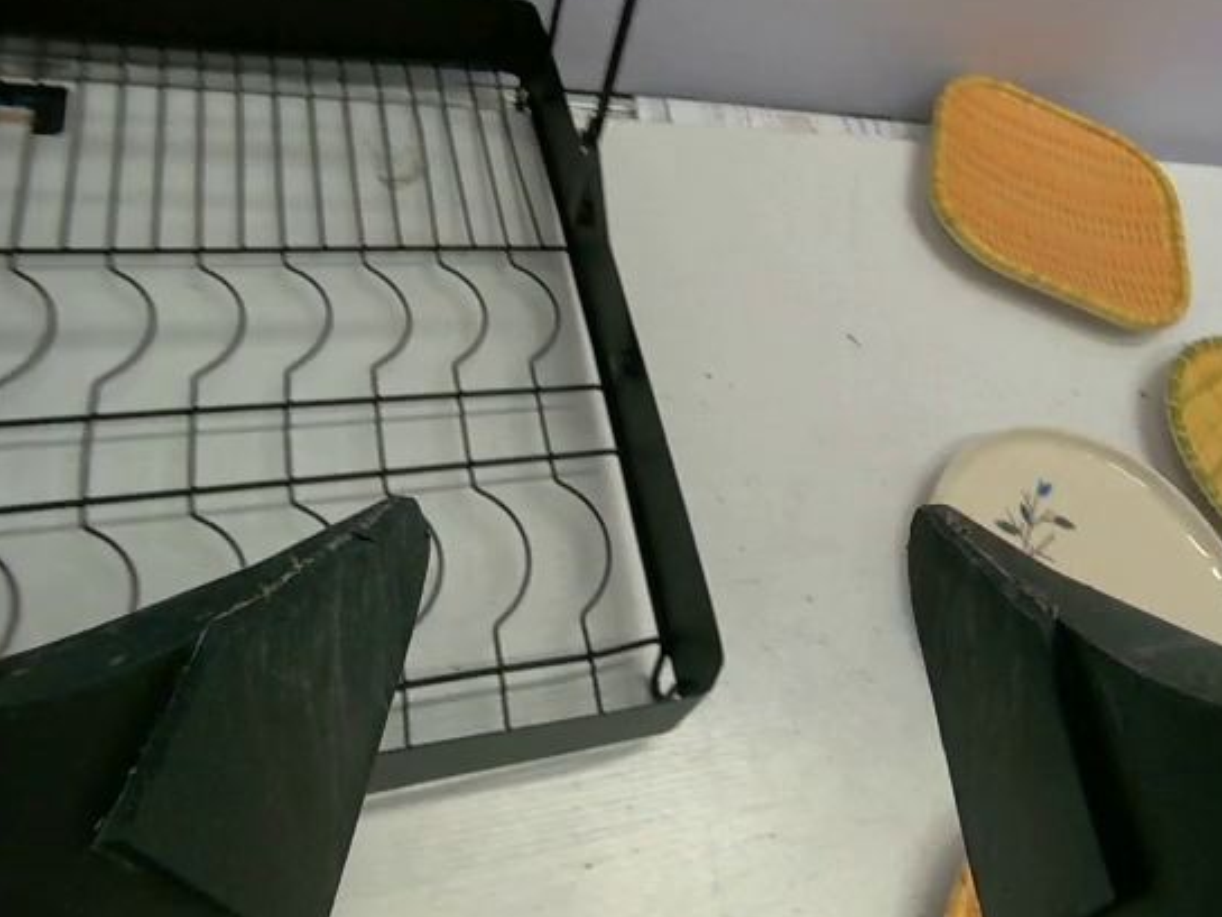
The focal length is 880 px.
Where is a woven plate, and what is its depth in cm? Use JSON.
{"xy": [1041, 191], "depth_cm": 62.6}
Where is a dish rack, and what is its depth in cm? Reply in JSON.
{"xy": [303, 270], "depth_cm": 41.2}
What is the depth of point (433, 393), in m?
0.40
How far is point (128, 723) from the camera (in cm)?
7.4
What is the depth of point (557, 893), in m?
0.32
